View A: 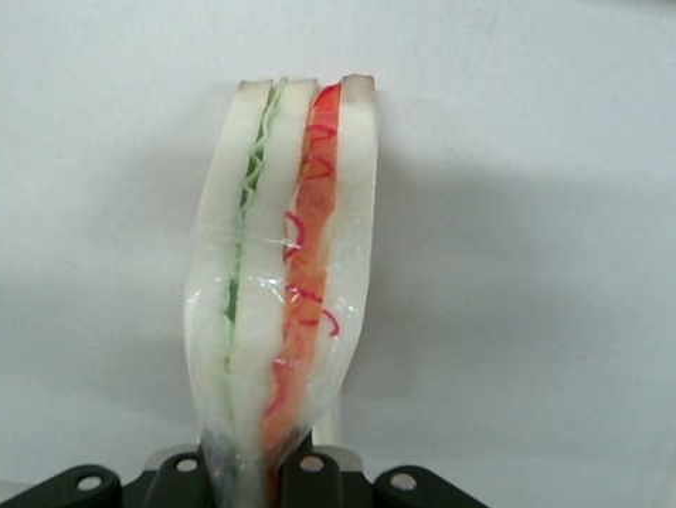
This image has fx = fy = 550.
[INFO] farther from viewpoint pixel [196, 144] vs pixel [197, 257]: Pixel [196, 144]
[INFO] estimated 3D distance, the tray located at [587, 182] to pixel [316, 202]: 121 millimeters
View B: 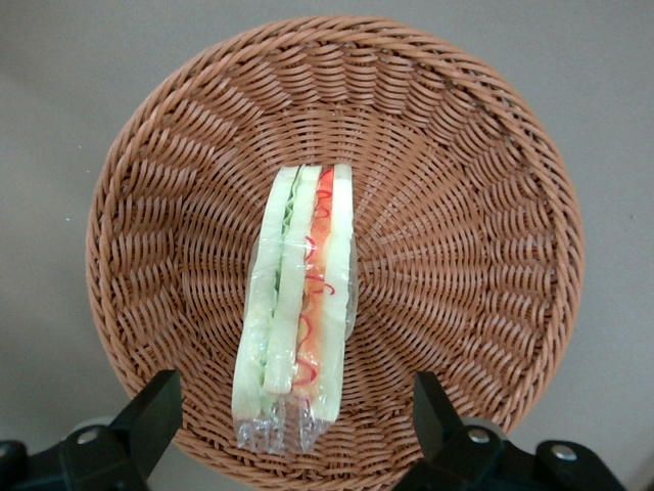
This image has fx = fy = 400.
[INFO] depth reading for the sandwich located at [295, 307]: 189 millimeters
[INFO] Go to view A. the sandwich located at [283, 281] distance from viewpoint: 141 millimeters
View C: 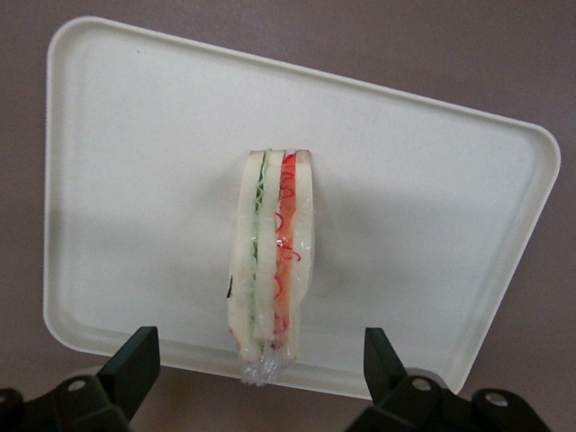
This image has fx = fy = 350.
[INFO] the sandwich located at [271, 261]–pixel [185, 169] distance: 108 millimeters
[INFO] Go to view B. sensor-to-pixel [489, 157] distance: 241 millimeters
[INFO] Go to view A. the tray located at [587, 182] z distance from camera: 218 millimeters
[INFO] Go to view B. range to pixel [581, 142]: 270 millimeters
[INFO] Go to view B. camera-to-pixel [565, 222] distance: 220 millimeters
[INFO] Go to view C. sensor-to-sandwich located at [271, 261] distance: 218 millimeters
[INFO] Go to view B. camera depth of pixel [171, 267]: 276 millimeters
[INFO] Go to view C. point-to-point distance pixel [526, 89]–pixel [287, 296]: 232 millimeters
